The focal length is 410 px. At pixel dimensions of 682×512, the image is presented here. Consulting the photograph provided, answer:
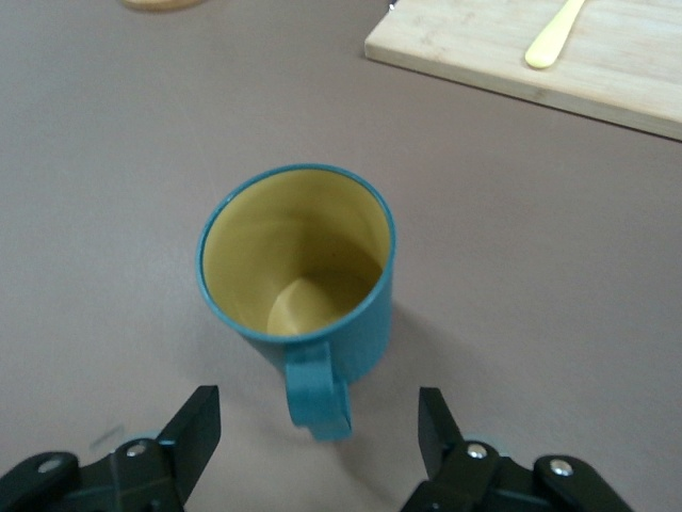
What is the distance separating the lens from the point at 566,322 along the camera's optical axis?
0.236m

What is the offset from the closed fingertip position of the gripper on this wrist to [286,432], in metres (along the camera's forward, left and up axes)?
(0.058, 0.021, -0.031)

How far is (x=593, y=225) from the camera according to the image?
0.872ft

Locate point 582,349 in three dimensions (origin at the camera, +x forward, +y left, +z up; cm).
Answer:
(22.8, -13.2, -4.9)

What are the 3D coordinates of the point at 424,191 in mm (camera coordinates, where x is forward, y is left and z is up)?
(293, -57, 49)

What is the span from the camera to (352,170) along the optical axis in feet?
1.016

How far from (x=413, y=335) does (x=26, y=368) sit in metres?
0.242

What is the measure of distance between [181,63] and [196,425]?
38.1cm

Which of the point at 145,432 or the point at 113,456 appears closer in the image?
the point at 113,456

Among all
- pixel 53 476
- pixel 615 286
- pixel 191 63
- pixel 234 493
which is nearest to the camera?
pixel 53 476

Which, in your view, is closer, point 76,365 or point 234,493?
point 234,493

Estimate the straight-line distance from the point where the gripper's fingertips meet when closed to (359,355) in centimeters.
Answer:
3.7

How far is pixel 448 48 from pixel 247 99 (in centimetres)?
17.7

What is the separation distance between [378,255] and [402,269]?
63mm

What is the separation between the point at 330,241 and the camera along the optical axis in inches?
9.06

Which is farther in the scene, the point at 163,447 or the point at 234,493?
the point at 234,493

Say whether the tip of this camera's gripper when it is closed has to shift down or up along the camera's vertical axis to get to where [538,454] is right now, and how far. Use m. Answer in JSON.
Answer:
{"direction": "down", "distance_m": 0.035}

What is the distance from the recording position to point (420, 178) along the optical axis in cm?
30.0

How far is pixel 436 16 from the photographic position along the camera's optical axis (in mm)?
368

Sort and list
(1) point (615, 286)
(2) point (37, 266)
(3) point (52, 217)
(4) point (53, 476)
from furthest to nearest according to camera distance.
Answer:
(3) point (52, 217) → (2) point (37, 266) → (1) point (615, 286) → (4) point (53, 476)

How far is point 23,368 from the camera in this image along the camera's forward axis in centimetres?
25.7

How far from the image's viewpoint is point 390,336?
0.798ft

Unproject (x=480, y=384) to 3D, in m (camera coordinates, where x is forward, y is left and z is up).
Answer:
(0.224, -0.074, -0.068)

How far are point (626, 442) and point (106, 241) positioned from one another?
0.345 m

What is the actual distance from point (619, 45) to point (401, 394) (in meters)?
0.323

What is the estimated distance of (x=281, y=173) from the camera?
7.24 inches

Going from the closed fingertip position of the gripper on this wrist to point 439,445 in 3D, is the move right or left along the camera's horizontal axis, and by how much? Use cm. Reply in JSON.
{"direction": "right", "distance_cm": 3.7}
